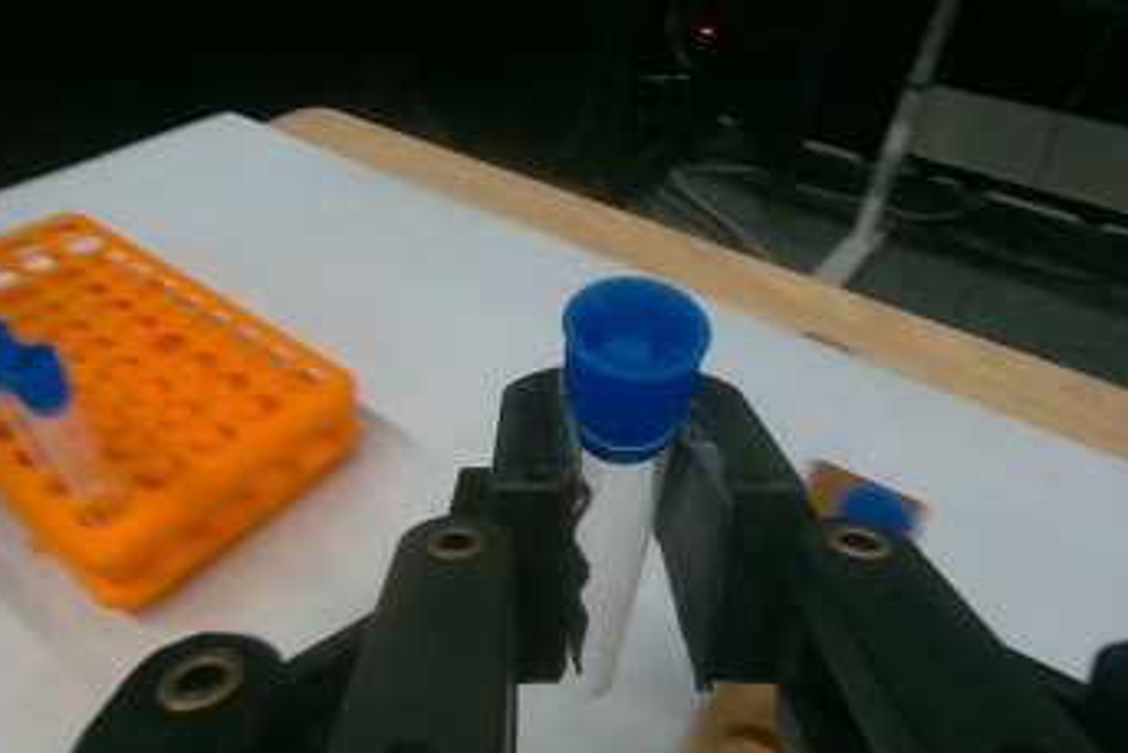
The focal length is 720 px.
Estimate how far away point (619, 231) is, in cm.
54.6
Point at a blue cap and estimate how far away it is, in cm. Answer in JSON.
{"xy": [636, 320], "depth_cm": 7.6}
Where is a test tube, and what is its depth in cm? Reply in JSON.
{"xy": [54, 419], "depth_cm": 22.0}
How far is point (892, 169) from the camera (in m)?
1.545
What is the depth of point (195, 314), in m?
0.342
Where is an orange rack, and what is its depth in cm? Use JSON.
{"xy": [218, 406], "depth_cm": 29.5}
